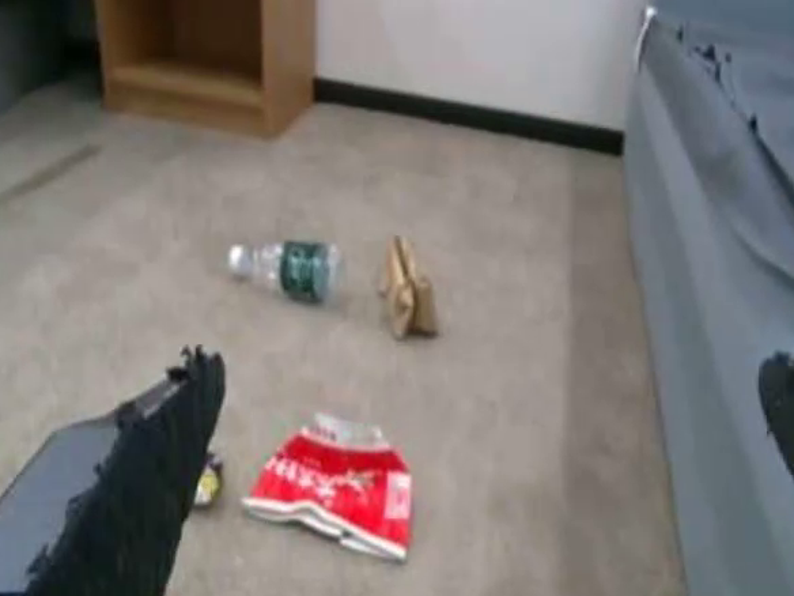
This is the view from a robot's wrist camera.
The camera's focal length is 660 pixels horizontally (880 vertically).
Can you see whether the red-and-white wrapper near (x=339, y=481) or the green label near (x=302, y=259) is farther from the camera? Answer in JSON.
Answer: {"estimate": "green label"}
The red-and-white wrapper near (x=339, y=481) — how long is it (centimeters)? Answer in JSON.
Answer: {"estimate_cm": 15.1}
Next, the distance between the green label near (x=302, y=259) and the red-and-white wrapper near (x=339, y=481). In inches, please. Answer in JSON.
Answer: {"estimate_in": 14.1}
